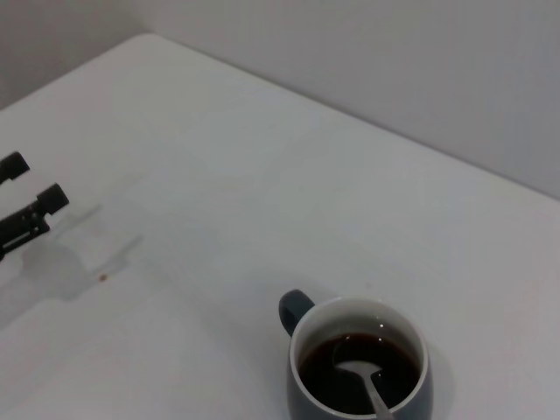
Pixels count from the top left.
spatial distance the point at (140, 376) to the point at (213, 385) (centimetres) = 5.7
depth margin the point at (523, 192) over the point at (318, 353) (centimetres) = 14.3
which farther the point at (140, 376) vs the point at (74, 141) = point at (74, 141)
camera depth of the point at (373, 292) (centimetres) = 43.1
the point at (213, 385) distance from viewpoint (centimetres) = 39.0
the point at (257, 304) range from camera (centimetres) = 43.4
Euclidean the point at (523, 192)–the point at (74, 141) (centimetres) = 47.8
